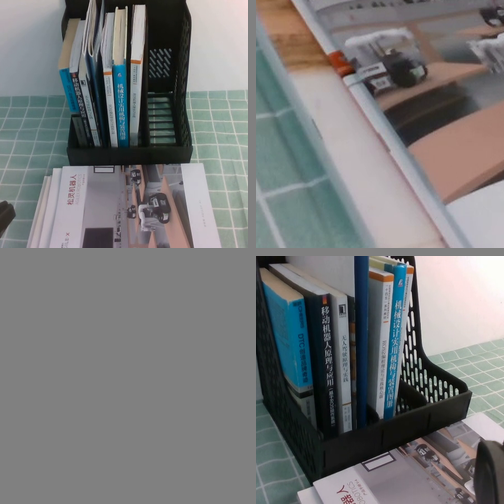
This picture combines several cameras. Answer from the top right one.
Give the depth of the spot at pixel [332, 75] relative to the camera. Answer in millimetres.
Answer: 340
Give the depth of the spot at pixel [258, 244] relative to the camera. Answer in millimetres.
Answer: 308
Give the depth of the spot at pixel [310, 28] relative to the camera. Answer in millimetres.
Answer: 357
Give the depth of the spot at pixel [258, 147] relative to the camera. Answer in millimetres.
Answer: 339
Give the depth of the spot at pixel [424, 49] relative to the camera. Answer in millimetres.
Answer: 366
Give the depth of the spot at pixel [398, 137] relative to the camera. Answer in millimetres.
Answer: 320
